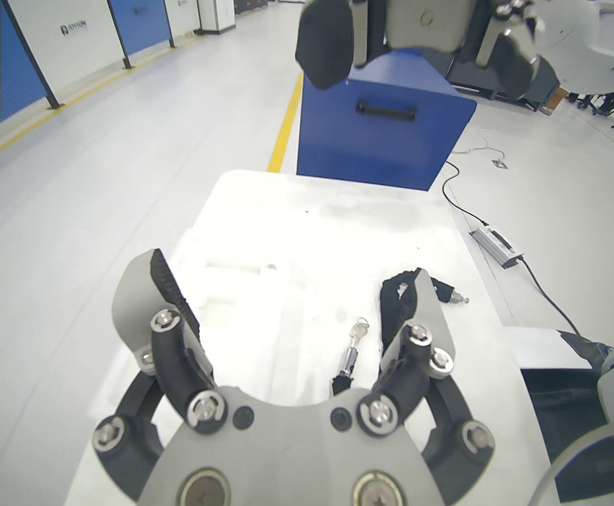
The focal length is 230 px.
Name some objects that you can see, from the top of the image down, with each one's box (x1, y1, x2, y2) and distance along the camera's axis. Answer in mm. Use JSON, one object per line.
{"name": "blue metal cabinet", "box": [110, 0, 171, 55], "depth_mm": 3070}
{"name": "blue metal cabinet", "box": [297, 52, 476, 190], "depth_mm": 547}
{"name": "silver power adapter", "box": [471, 225, 522, 269], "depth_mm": 1267}
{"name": "silver key", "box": [349, 317, 369, 348], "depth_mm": 367}

